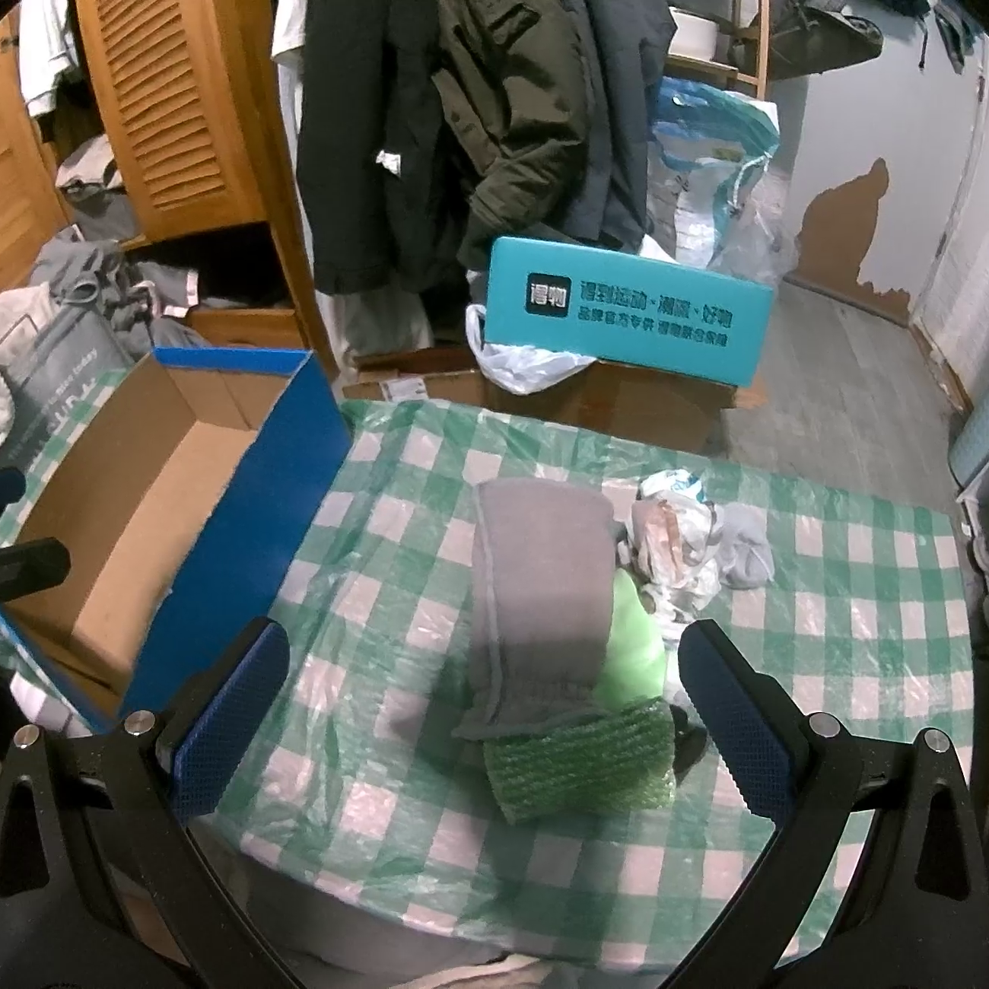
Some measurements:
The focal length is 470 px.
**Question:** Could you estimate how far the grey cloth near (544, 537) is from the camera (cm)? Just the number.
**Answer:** 32.3

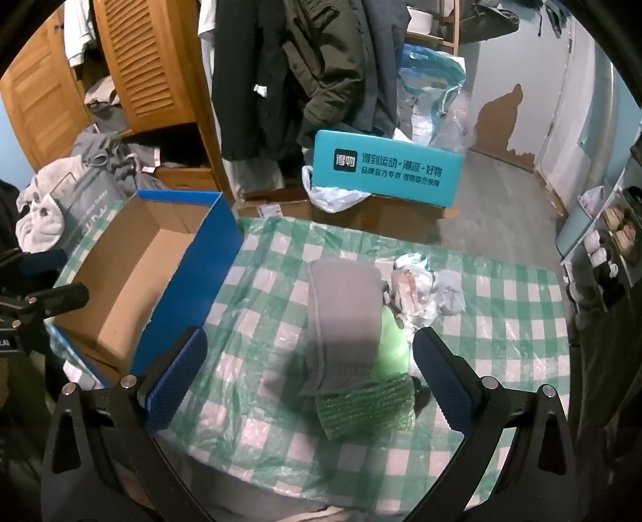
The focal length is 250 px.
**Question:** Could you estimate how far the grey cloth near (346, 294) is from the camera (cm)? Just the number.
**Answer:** 31.9

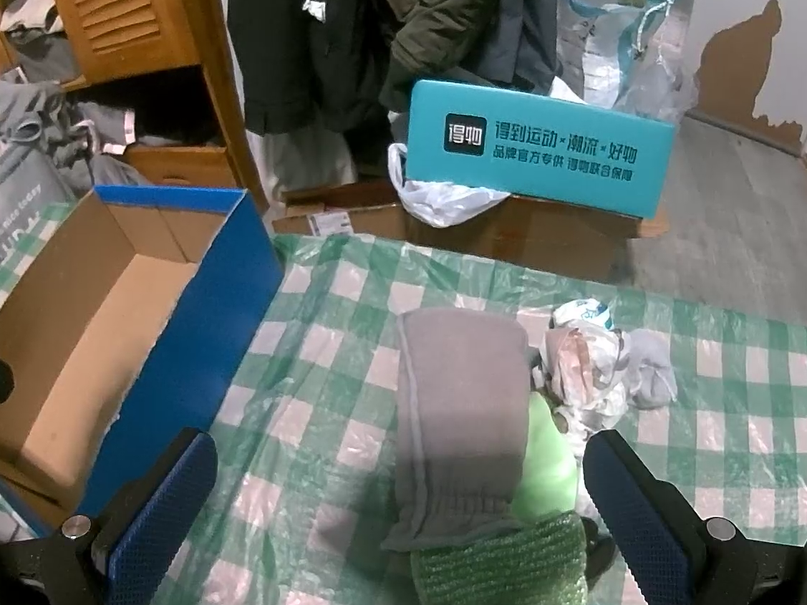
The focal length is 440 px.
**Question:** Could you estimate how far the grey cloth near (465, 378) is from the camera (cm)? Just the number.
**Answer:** 31.6

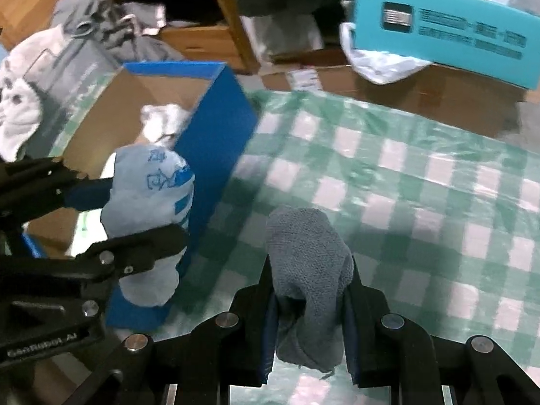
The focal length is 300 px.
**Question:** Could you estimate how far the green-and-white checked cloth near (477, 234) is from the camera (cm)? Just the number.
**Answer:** 28.7

